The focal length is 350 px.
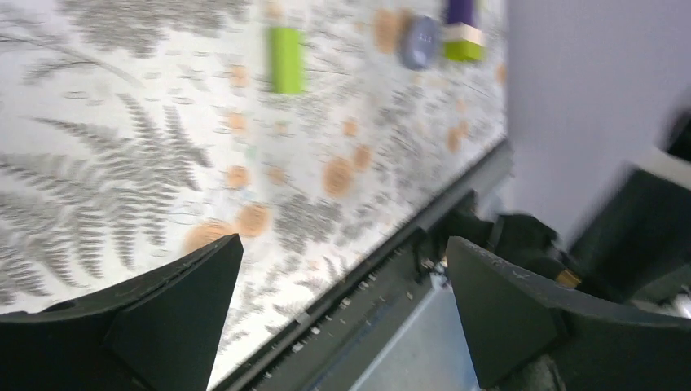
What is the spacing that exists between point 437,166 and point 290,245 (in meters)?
0.284

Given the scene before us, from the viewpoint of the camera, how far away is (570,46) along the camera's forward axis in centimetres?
60.4

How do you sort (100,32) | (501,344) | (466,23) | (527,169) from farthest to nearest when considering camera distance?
(527,169), (466,23), (100,32), (501,344)

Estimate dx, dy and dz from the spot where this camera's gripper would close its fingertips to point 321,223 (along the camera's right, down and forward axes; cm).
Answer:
(-2.4, 0.6, 20.5)

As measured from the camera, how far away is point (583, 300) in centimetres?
8.2

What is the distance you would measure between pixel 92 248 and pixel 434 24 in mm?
402

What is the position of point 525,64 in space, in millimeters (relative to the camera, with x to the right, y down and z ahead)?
(337, -255, 658)

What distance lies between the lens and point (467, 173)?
0.606m

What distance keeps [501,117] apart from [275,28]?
1.787ft

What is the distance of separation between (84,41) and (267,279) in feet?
0.702

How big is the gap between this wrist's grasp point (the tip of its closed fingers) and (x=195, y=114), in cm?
16.0

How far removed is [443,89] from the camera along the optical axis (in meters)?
0.499

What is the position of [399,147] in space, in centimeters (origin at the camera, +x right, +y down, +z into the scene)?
(6.5, -6.5, 43.7)

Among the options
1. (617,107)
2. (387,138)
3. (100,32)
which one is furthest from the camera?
(617,107)

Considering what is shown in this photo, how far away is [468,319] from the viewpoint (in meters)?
0.121

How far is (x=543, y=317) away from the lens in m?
0.076

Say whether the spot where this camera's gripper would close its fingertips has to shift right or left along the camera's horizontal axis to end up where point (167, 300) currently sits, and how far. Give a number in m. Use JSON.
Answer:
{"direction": "left", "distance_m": 0.043}

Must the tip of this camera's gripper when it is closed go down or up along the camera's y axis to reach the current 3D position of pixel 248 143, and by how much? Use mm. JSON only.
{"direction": "up", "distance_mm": 63}

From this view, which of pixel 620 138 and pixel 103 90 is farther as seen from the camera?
pixel 620 138

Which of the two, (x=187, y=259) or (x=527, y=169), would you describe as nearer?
(x=187, y=259)

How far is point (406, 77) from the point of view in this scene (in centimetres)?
42.6

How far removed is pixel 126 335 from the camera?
0.072m

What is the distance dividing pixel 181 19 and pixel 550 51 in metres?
0.636

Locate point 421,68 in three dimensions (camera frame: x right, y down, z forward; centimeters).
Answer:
(8.9, -15.7, 41.7)

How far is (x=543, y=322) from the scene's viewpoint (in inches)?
2.98

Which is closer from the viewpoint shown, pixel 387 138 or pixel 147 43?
pixel 147 43

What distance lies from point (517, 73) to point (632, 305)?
1.884 feet
